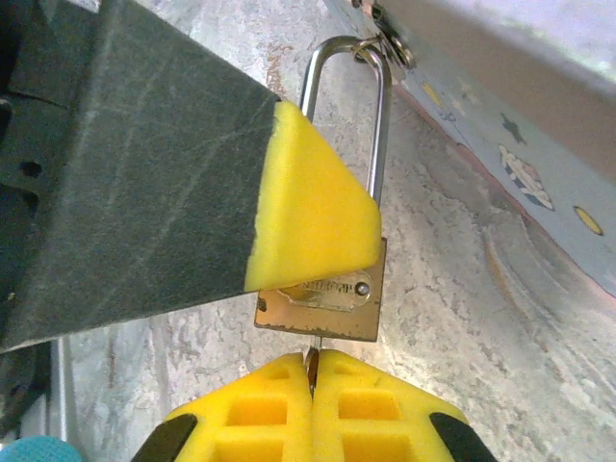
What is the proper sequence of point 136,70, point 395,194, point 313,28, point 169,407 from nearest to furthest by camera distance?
1. point 136,70
2. point 395,194
3. point 169,407
4. point 313,28

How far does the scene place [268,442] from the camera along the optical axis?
58 millimetres

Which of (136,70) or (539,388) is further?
(539,388)

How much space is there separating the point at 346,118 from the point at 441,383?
113 mm

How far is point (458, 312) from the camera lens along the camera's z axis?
10.4 centimetres

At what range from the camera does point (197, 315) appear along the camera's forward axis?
167 millimetres

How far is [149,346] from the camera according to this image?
17.8 centimetres

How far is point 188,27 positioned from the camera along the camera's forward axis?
0.345 meters

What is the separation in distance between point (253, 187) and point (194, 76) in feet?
0.067

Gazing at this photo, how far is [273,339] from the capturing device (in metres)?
0.137

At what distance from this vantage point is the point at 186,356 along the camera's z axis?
6.31 inches

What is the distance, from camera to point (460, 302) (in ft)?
0.342

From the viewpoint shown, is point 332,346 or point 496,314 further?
point 332,346

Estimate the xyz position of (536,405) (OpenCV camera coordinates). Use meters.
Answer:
(0.052, 0.040, 0.085)

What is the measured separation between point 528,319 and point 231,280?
76 mm

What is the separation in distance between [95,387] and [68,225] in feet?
0.575

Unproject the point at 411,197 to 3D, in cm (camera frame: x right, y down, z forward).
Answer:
(3.5, -1.1, 12.8)
